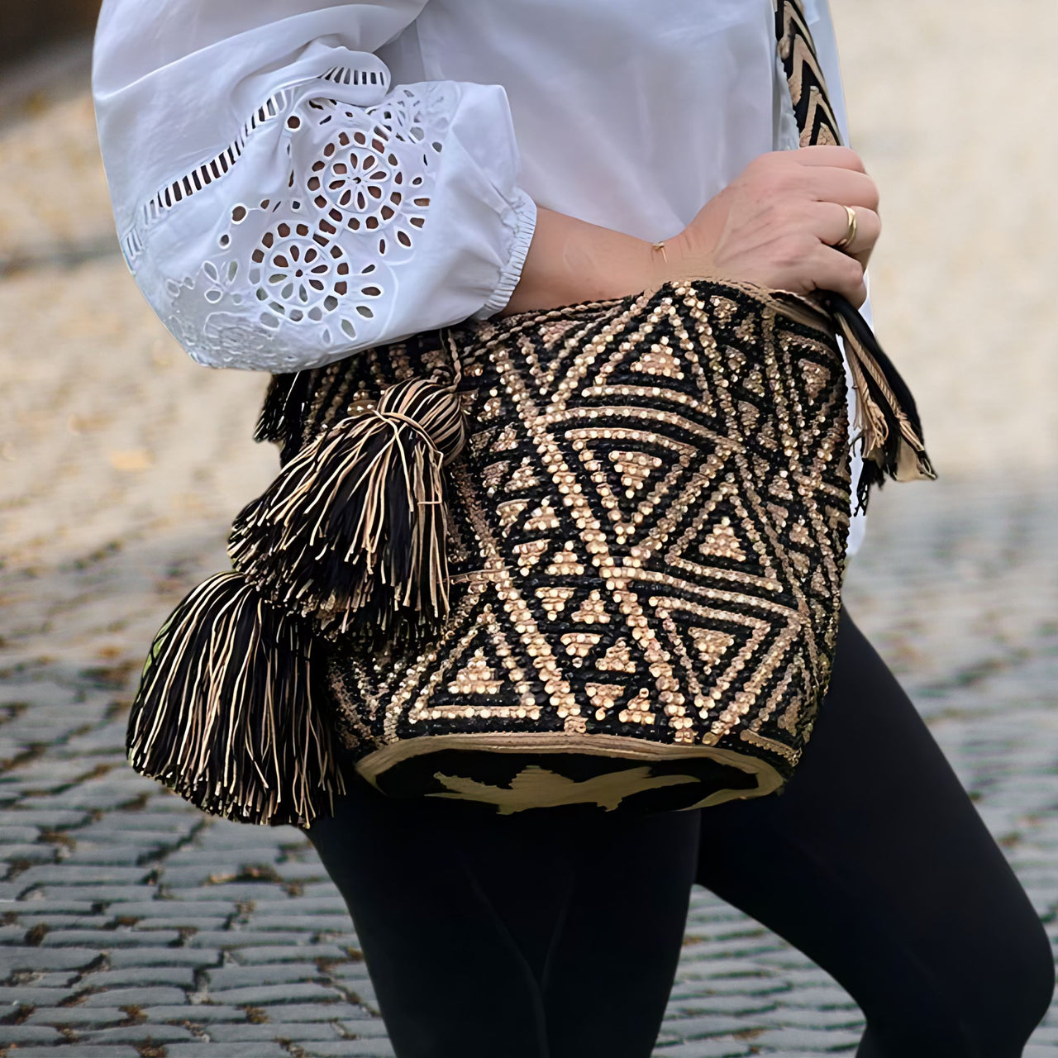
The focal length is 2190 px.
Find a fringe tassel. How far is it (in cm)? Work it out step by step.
Position in the image: (362, 521)
Edge pixels: (307, 614), (436, 385)
Size in the image = sqrt((436 - 307)**2 + (614 - 385)**2) = 263 px
True size ~ 12.9 cm
Distance = focal length * true size / size in the image = 2190 * 12.9 / 263 = 107.4 cm
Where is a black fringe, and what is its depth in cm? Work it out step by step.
Position in the image: (236, 710)
Edge pixels: (192, 592), (280, 822)
Size in the image = sqrt((280 - 192)**2 + (822 - 592)**2) = 246 px
True size ~ 12.7 cm
Distance = focal length * true size / size in the image = 2190 * 12.7 / 246 = 113.1 cm
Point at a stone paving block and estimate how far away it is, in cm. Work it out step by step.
Position in the image: (107, 939)
Edge pixels: (41, 939), (178, 937)
Size in the image = sqrt((178 - 41)**2 + (939 - 937)**2) = 137 px
True size ~ 14.0 cm
Distance = focal length * true size / size in the image = 2190 * 14.0 / 137 = 223.8 cm
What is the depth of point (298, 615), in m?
1.11
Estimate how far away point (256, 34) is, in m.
1.07
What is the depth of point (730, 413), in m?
1.10
